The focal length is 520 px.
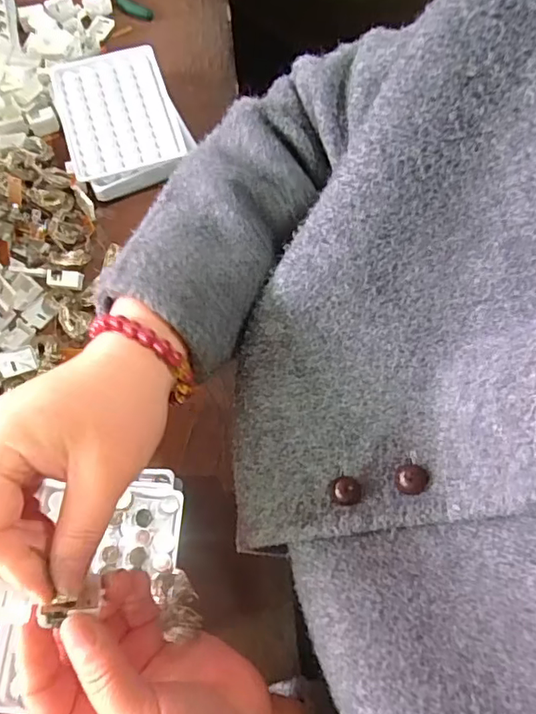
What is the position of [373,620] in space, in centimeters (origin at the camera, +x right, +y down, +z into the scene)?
(4.4, 11.1, 21.5)

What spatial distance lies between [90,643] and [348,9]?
818 mm

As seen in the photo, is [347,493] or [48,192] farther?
[48,192]

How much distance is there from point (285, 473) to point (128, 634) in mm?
111

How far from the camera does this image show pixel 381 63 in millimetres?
272

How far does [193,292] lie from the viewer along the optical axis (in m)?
0.249

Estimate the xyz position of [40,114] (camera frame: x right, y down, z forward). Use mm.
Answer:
(-211, -222, 489)

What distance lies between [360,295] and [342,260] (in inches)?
0.74

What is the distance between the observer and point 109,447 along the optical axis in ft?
0.712

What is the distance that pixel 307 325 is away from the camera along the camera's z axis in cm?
26.4

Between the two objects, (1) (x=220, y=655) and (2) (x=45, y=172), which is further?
(2) (x=45, y=172)

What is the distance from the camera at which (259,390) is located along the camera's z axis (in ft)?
0.896

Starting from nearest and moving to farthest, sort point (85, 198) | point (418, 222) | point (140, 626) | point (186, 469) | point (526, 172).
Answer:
point (526, 172) < point (418, 222) < point (140, 626) < point (186, 469) < point (85, 198)

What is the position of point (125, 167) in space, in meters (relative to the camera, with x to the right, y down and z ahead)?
(-0.123, -0.161, 0.454)

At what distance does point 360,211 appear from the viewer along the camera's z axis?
0.231 metres

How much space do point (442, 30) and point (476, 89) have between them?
0.081 feet

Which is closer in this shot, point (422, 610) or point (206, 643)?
point (422, 610)

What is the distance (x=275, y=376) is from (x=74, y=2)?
51.1cm

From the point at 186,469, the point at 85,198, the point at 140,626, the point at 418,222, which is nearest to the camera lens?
the point at 418,222

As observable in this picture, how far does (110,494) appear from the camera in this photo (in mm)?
219

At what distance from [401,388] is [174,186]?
0.548 ft

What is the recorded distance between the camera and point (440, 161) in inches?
8.51

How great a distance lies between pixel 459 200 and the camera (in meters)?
0.221
